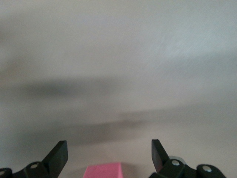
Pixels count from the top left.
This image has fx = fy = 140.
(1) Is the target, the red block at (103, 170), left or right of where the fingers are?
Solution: Left.
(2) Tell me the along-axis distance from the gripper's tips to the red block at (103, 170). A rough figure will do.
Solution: 3 inches.
